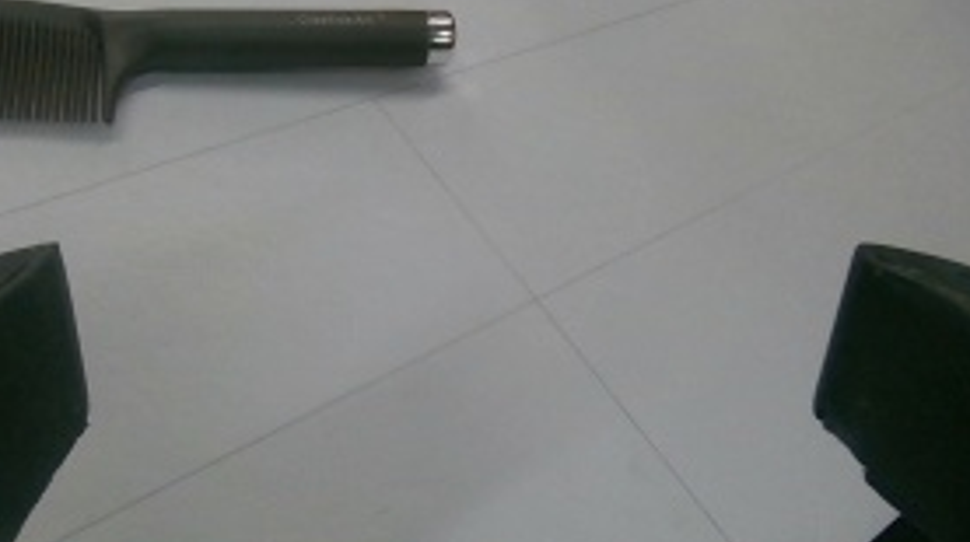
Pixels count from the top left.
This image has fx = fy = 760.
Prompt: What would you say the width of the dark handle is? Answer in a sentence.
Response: Edge to edge, the dark handle spans 18 mm.

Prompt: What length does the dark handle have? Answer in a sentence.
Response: The physical length of the dark handle comes to roughly 113 mm.

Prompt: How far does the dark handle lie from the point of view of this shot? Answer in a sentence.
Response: The camera is separated from the dark handle by 241 mm.

